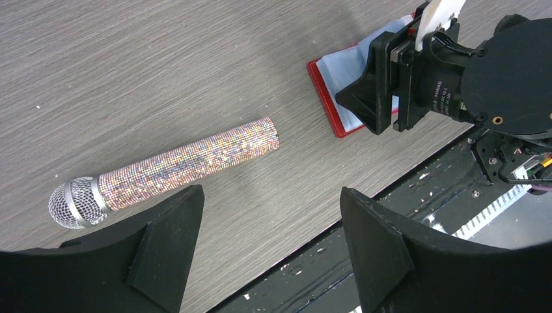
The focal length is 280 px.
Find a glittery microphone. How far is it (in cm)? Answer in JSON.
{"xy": [189, 163], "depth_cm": 28.4}
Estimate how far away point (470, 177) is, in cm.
41.1
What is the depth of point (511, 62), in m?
0.16
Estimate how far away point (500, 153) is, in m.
0.41
